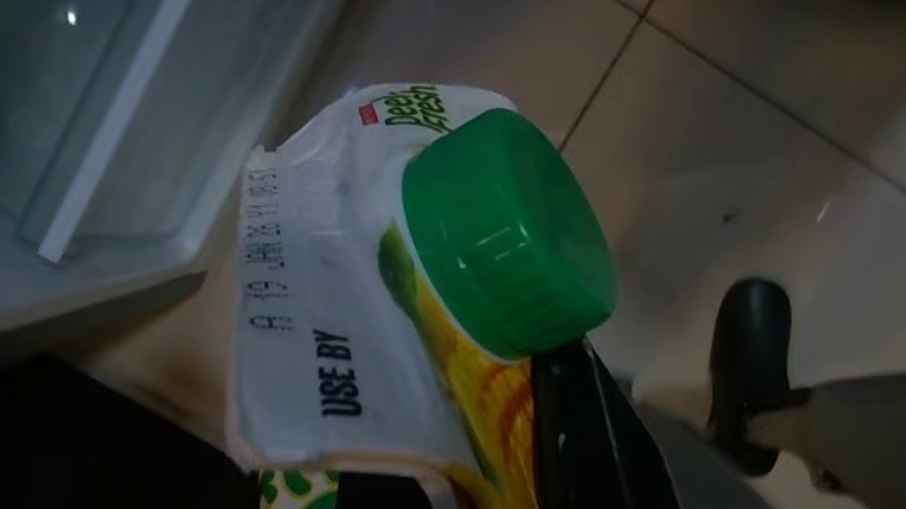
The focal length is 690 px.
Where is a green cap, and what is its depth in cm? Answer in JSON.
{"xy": [504, 231], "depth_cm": 6.9}
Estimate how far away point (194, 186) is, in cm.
58.1
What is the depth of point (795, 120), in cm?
69.1
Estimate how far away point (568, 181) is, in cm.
8.6
